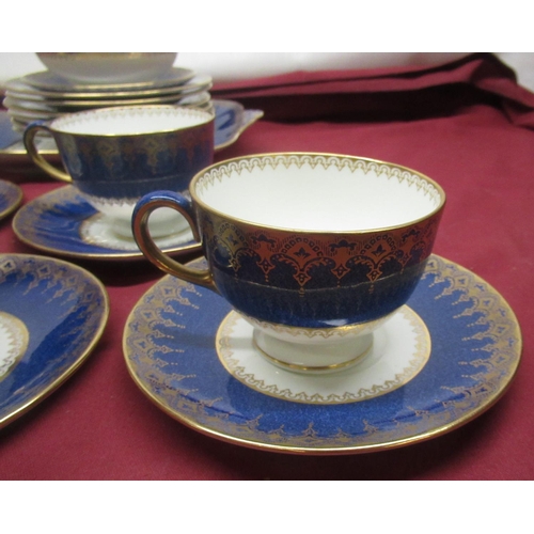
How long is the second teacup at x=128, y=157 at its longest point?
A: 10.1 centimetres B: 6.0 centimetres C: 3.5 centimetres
A: 10.1 centimetres
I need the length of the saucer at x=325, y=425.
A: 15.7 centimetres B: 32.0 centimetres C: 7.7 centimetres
A: 15.7 centimetres
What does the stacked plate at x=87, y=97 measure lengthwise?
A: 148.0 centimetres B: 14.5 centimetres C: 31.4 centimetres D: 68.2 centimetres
B: 14.5 centimetres
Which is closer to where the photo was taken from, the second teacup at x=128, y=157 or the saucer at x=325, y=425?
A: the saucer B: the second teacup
A: the saucer
